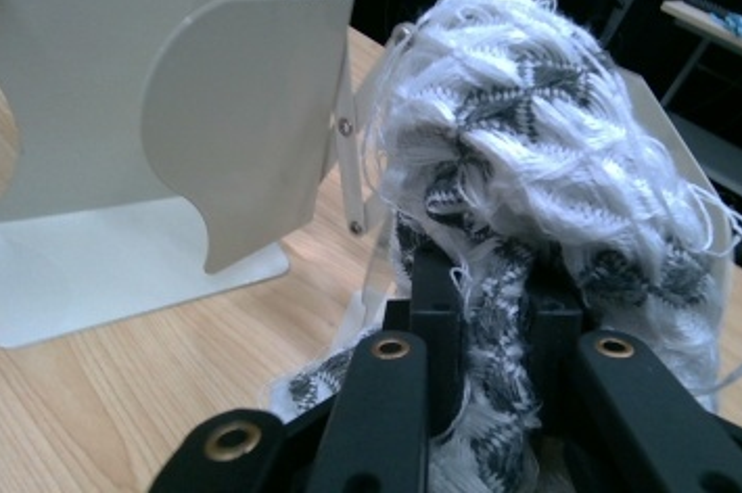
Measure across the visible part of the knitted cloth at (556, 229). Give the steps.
True size: about 6.0 cm
Opposite edges: (393, 258), (702, 205)
Apparent size = sqrt((702 - 393)^2 + (258 - 205)^2) = 314 px
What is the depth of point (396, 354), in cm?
6.9
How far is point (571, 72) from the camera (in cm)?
8.1
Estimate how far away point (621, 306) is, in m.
0.085
